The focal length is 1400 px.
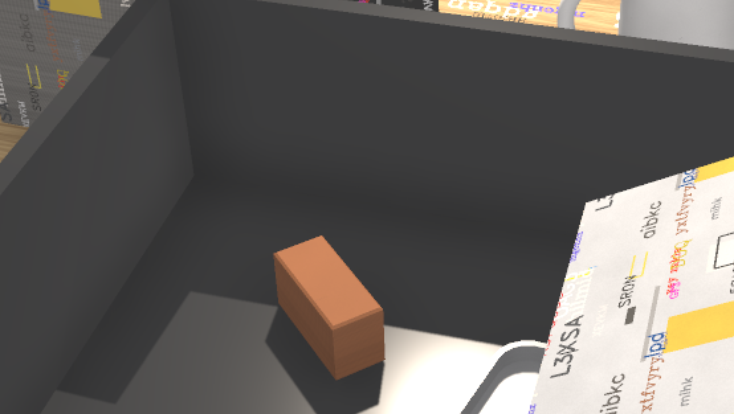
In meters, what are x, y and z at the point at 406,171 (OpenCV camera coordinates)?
(0.020, -0.019, 0.725)

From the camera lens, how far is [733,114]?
64.6cm

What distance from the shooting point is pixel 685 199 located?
1.907 feet

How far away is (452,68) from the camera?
677 mm

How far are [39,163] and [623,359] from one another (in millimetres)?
258

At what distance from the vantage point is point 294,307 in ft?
2.182

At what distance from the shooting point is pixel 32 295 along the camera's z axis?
61.3cm

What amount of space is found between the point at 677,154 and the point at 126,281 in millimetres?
279

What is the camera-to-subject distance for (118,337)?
0.674m

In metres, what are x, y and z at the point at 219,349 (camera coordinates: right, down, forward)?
(-0.069, 0.067, 0.665)

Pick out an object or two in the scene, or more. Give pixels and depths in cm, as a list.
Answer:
- block [330, 307]: 63.5 cm

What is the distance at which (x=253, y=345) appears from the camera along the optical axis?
0.666 metres

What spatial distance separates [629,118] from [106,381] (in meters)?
0.274

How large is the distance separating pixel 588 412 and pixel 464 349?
15.2 centimetres

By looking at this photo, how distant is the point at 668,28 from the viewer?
0.762 m
